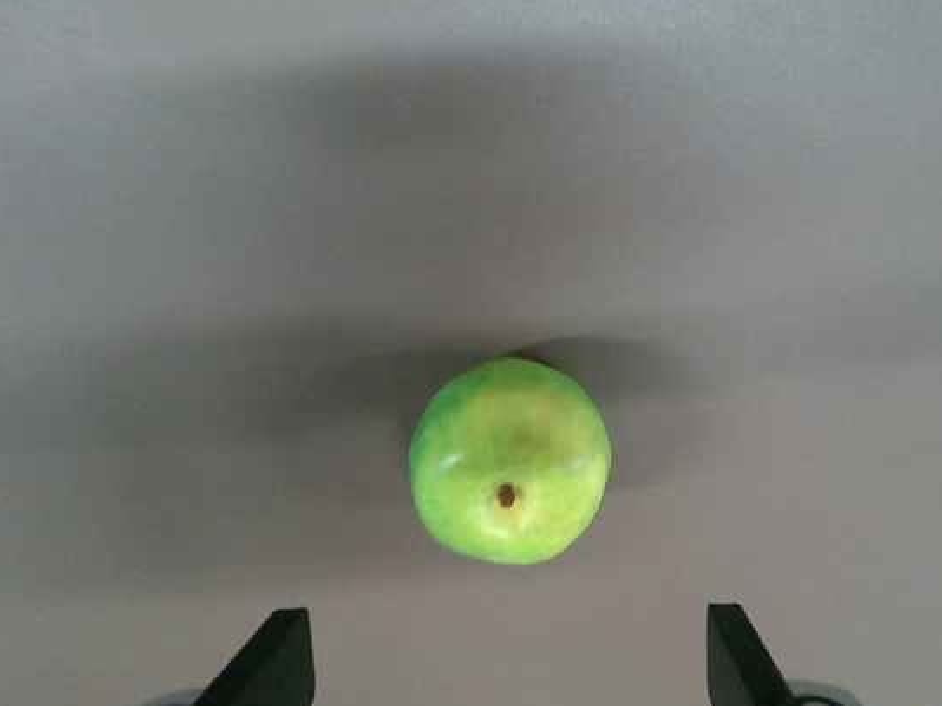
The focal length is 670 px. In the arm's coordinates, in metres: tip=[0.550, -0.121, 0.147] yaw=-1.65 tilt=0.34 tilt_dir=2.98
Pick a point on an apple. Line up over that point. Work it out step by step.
Apple: pixel (509, 460)
Spot straight below the gripper: (530, 410)
Error right in the image ≈ -0.008 m
Error up in the image ≈ -0.017 m
Image right, in the arm's axes = (cos(yaw), sin(yaw)) = (cos(-1.65), sin(-1.65)) = (-0.079, -0.997)
Image up, in the arm's axes = (-sin(yaw), cos(yaw)) = (0.997, -0.079)
Move = error right * image right + error up * image up = -0.008 * (-0.079, -0.997) + (-0.017) * (0.997, -0.079) = (-0.016, 0.009) m
Target = tip + move = (0.550, -0.121) + (-0.016, 0.009) = (0.534, -0.112) m
Distance to move = sqrt((-0.016)^2 + 0.009^2) = 0.018 m
Lined up before the move (within 0.02 m)? 0.018 < 0.02, so yes
